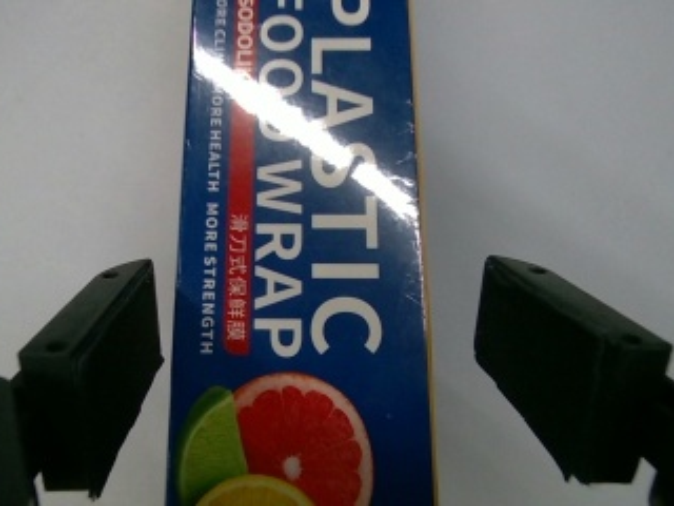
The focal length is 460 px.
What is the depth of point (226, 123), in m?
0.10
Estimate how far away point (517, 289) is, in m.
0.08
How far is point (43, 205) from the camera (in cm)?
15.6
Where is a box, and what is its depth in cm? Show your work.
Location: (300, 426)
Opposite edges: (180, 253), (422, 253)
Size in pixels = 422 - 180 = 242 px
True size ≈ 5.0 cm
Depth = focal length * true size / size in pixels = 460 * 5.0 / 242 = 9.5 cm
